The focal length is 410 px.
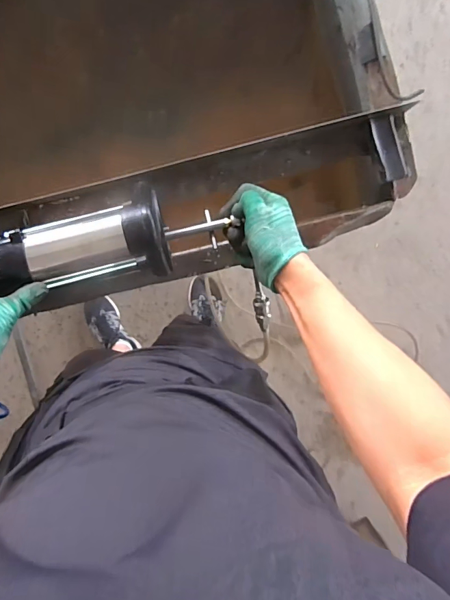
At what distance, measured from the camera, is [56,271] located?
48.5 centimetres

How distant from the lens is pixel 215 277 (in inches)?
54.49

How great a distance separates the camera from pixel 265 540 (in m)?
0.232

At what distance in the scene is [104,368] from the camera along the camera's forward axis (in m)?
0.450

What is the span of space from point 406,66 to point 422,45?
0.095 metres

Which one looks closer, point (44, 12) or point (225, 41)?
point (44, 12)

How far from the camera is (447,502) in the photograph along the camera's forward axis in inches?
12.45

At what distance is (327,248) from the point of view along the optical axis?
1400 mm

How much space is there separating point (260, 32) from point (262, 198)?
45.4cm

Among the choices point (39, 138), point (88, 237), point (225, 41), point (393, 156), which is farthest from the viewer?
point (225, 41)

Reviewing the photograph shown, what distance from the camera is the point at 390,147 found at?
58.6 cm

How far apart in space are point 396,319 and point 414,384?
1.217m

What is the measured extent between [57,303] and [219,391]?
0.282 metres

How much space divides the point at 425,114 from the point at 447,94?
0.099 meters

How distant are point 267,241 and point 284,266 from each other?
0.110 ft

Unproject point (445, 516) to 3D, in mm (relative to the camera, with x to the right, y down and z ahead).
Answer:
(139, 137, 305)

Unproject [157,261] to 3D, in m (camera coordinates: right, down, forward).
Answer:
(-0.085, -0.050, 0.484)

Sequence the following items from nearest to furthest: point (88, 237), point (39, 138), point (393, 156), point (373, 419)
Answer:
point (373, 419) → point (88, 237) → point (393, 156) → point (39, 138)

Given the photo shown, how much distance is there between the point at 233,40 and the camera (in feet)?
2.409

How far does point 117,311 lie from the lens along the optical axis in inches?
53.33

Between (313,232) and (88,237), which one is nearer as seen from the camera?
(88,237)

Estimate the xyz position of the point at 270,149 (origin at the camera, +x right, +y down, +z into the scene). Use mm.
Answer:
(58, -212, 557)

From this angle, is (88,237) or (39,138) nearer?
(88,237)
